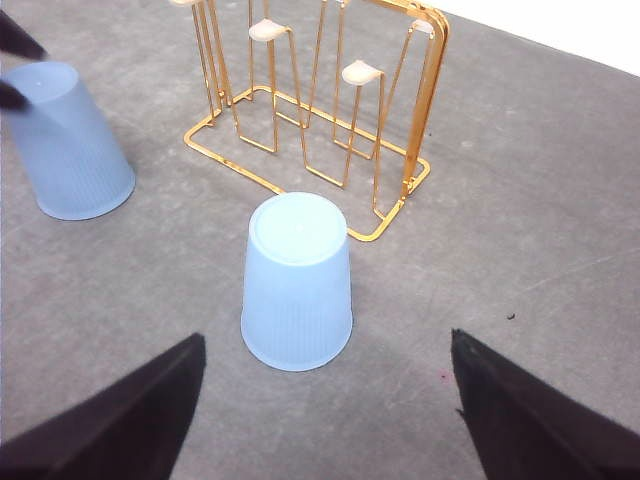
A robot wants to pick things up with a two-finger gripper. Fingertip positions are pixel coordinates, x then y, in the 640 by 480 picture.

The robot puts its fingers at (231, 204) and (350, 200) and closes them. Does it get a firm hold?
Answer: No

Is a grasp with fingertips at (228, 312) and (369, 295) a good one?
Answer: No

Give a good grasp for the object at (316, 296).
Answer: [[230, 269], [362, 271]]

